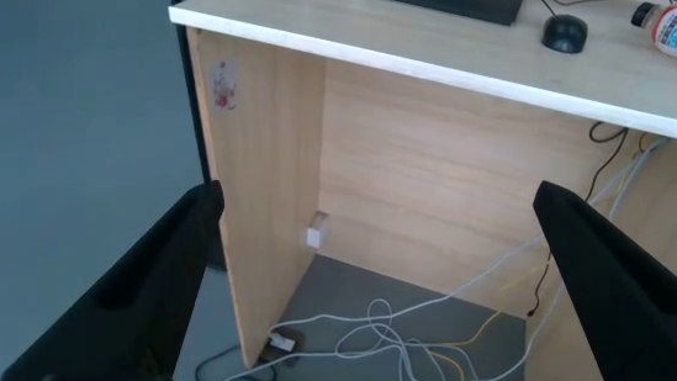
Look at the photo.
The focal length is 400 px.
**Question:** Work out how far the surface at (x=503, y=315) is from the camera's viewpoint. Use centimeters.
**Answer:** around 121.9 centimeters

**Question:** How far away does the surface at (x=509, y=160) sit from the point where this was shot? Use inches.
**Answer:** around 36.9 inches

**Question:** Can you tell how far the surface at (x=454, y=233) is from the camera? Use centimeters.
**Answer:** around 112.5 centimeters

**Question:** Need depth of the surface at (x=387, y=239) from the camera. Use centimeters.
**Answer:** around 122.7 centimeters

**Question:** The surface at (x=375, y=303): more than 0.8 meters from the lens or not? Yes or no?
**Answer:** yes

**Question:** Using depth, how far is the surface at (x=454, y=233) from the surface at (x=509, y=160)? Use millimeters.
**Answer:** around 278 millimeters

